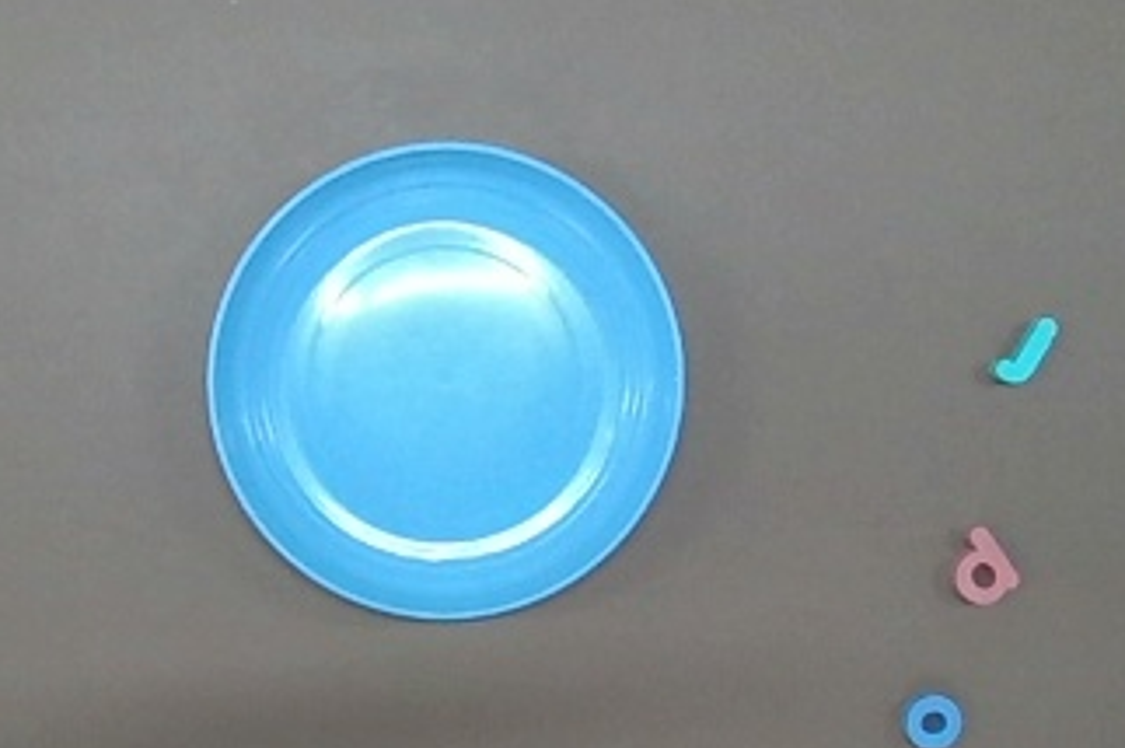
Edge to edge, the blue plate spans 19.7 centimeters.
